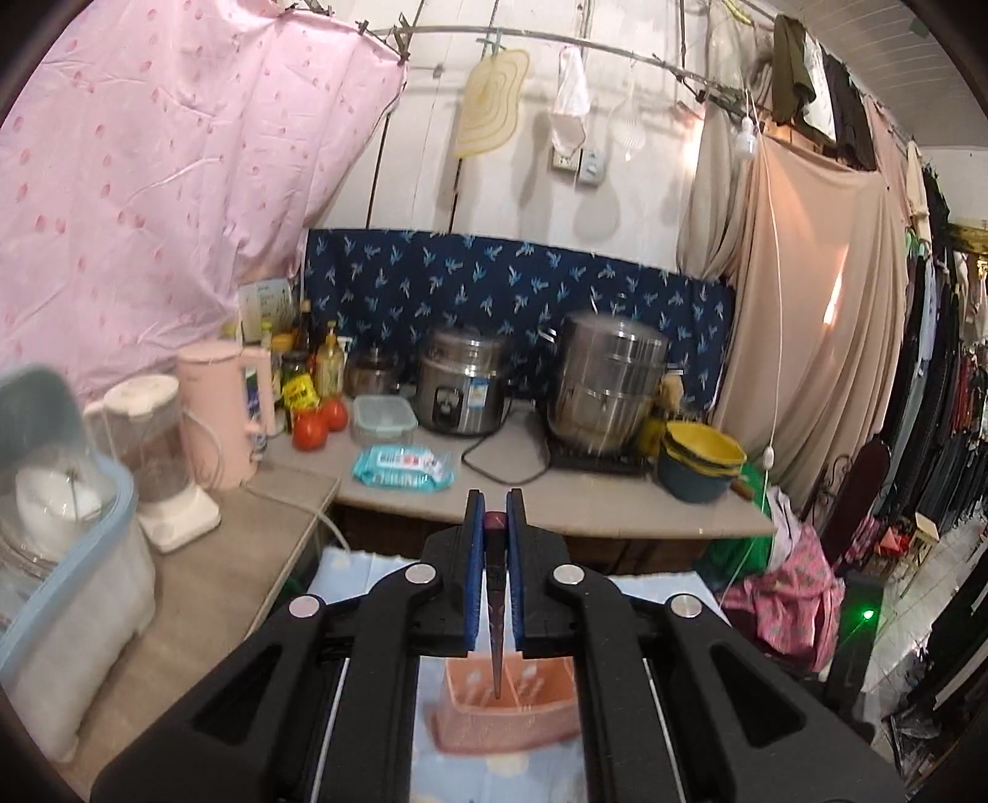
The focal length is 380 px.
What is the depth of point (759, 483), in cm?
101.6
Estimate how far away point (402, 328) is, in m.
1.18
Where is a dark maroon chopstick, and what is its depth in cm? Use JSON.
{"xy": [496, 593], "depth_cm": 10.7}
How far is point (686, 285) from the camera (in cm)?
110.1
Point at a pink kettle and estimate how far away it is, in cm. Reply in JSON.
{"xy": [226, 414], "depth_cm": 52.1}
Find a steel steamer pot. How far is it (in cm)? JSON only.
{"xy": [609, 390], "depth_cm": 84.7}
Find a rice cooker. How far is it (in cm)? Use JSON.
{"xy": [464, 390], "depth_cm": 91.7}
